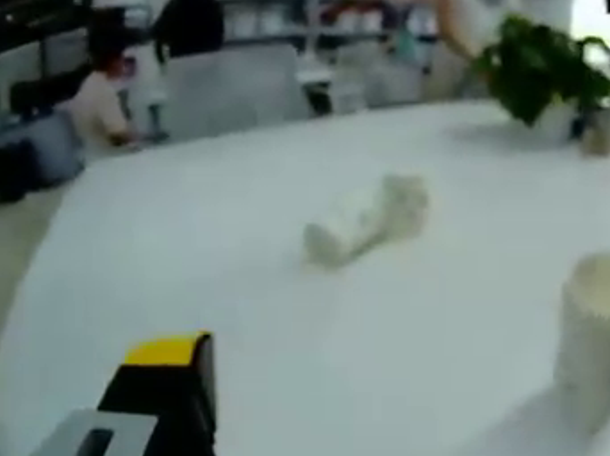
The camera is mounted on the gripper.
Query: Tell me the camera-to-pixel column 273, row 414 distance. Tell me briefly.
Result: Maybe 25.3 cm.
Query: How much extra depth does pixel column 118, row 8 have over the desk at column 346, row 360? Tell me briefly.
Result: Looks like 204.1 cm.
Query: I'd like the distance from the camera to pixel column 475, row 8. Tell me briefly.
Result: About 131.8 cm from the camera.
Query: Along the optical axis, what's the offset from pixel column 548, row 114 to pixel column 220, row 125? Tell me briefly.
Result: Something like 43.6 cm.
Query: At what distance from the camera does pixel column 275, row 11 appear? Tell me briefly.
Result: Roughly 461.4 cm.
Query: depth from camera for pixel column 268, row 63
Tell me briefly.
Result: It's about 115.5 cm away.
